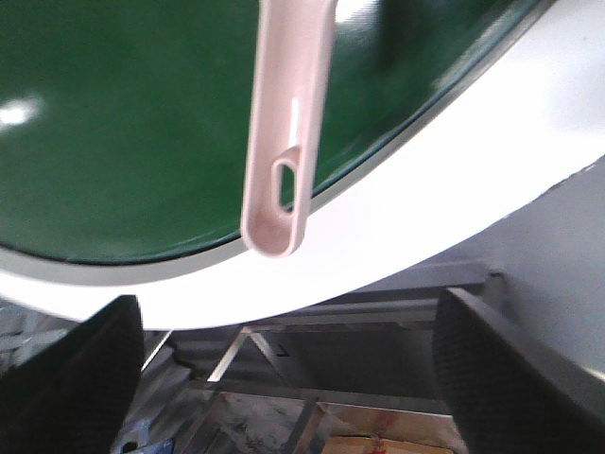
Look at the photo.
As far as I can tell, the point at (166, 159) is 38 cm from the camera.
Between the point at (166, 118) and the point at (203, 245), the distance is 12 cm.
The z-distance from the camera to the point at (203, 245) is 42 cm.
